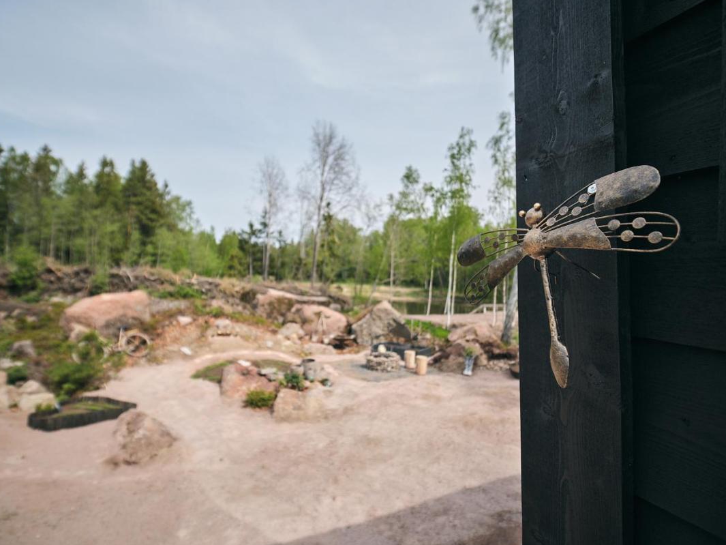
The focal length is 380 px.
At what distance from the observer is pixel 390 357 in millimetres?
9981

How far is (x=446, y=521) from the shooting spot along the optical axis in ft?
11.5

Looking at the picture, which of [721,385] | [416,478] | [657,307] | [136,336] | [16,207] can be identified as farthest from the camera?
[16,207]

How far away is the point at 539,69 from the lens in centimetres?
129

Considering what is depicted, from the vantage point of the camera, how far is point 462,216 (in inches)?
669

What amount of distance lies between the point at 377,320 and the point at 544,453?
12.2 m

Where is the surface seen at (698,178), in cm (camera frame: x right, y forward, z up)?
(78, 90, 22)

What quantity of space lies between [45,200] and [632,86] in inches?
1313

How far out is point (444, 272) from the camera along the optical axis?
30.0 m

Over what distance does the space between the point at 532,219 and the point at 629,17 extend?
58cm

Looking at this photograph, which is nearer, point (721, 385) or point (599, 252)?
point (721, 385)

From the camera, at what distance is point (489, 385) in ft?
27.6

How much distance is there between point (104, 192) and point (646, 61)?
3761 centimetres

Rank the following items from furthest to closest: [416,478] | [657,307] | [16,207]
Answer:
[16,207]
[416,478]
[657,307]

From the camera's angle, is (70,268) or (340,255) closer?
(70,268)

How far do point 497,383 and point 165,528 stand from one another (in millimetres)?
7100

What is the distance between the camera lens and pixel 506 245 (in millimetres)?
1271

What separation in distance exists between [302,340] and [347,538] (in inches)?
398

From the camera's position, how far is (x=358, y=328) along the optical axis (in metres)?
13.5

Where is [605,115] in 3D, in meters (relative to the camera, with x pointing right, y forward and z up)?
(0.66, 1.05, 0.42)

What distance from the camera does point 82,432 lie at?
18.2 ft

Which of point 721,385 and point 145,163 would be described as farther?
point 145,163

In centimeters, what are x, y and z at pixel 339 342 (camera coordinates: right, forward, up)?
(-79, 1270, -237)
